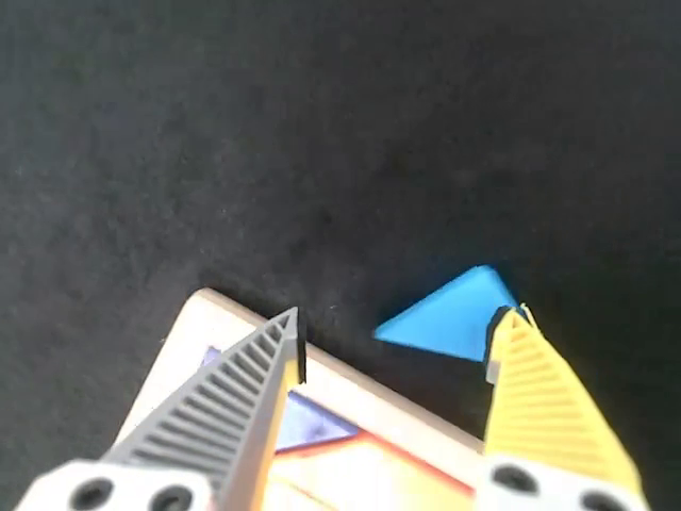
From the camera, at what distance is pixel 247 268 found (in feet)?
0.452

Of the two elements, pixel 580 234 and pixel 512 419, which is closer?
pixel 512 419

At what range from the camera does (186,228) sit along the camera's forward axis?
138 mm

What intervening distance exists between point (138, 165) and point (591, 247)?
12.4 centimetres

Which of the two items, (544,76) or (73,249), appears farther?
(73,249)

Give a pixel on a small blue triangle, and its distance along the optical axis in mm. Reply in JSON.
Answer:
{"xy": [446, 320], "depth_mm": 135}

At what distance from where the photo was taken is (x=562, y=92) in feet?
0.391

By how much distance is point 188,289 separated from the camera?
0.463 ft

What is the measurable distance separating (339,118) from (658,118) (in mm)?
78

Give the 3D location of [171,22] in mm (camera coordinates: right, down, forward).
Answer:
(-41, -59, 127)

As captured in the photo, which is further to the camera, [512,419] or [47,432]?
[47,432]

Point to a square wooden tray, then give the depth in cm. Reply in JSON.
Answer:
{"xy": [394, 416], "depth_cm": 13.9}

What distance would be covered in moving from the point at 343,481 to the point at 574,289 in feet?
0.281

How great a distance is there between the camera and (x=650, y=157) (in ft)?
0.396

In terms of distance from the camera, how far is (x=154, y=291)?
0.142 m

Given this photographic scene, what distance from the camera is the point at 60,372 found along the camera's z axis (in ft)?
0.495

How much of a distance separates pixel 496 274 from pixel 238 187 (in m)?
0.074

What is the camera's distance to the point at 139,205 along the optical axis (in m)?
0.138

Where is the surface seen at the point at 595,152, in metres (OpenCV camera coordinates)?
(0.066, -0.024, 0.121)
